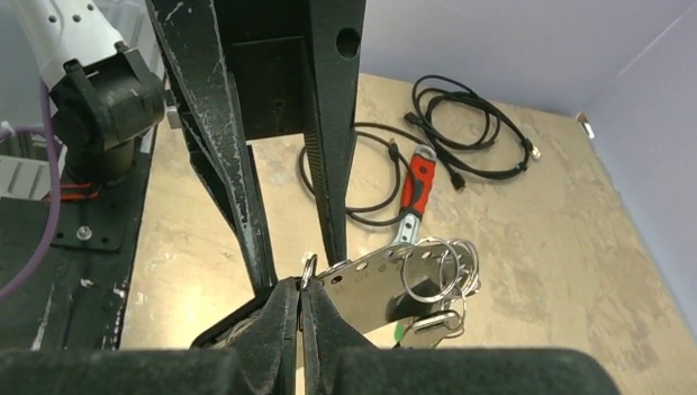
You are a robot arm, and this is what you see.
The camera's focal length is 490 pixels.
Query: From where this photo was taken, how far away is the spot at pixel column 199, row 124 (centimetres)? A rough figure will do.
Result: 15
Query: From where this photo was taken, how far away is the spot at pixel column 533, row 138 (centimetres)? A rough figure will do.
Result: 82
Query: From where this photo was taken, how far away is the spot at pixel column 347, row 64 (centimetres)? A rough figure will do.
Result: 16
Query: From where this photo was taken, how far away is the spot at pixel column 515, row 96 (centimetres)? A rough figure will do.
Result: 88
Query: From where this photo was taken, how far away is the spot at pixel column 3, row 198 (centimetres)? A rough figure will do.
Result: 44
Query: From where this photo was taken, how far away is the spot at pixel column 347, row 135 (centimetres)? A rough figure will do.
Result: 16
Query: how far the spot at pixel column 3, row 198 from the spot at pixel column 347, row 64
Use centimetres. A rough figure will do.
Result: 44
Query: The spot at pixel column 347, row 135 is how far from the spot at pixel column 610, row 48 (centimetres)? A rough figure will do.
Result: 82
